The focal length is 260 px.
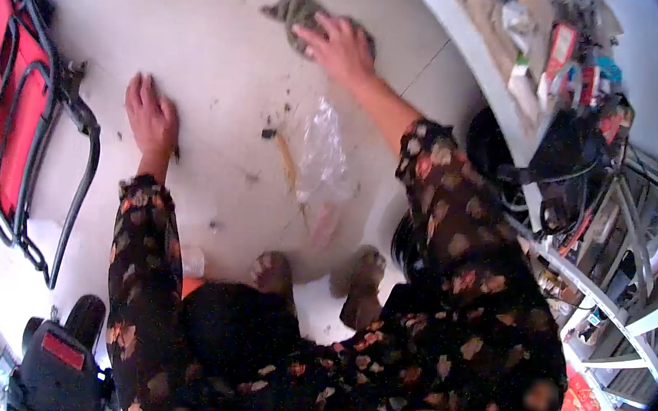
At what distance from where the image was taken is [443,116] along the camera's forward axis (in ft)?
1.637

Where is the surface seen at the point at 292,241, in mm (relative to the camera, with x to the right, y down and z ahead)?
(-85, 86, 599)

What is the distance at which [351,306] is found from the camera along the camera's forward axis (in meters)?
0.712

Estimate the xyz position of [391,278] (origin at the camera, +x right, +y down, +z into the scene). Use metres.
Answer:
(0.177, 0.206, 0.687)

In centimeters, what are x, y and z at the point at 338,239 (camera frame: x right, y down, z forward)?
(2.5, 8.5, 64.4)

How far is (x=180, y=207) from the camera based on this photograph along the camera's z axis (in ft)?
1.588

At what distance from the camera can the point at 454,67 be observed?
44.5 centimetres

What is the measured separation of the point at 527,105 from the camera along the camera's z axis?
0.250 m

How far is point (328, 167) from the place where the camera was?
524 mm

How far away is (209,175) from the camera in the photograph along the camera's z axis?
473 millimetres

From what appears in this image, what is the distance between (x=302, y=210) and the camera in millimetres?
563

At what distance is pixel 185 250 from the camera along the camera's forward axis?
523 millimetres
